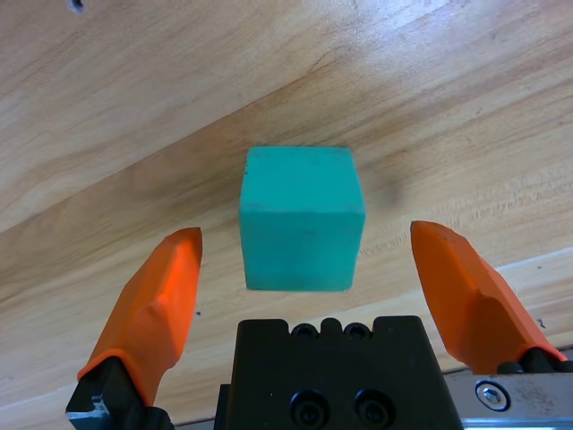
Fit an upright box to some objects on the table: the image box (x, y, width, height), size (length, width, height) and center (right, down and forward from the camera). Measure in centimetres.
- teal cube: [240, 147, 125, 144], [3.9, 3.9, 4.1], [0.5, 0.0, 13.6] cm

